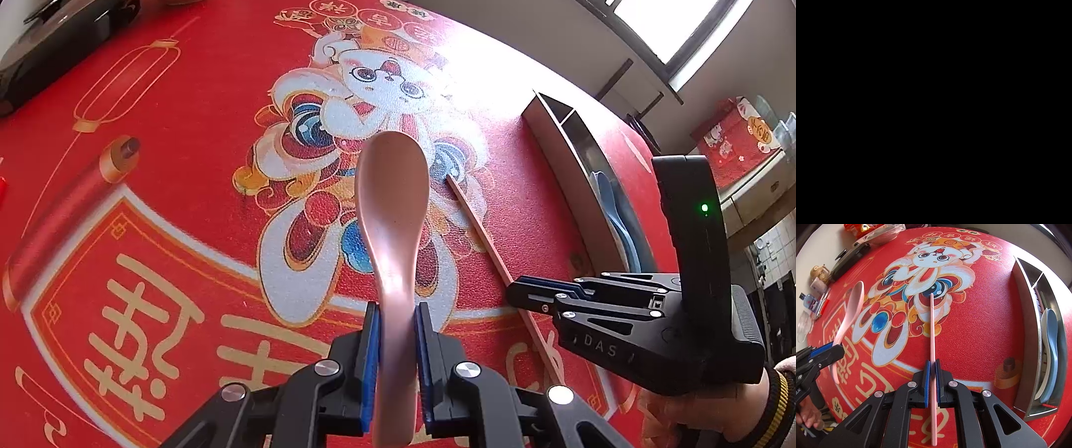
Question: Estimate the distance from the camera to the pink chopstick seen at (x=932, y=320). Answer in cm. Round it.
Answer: 14 cm

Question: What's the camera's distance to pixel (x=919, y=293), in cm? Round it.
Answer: 16 cm

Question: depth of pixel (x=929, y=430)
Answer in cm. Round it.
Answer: 10 cm

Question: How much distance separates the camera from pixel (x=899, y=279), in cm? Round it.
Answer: 18 cm

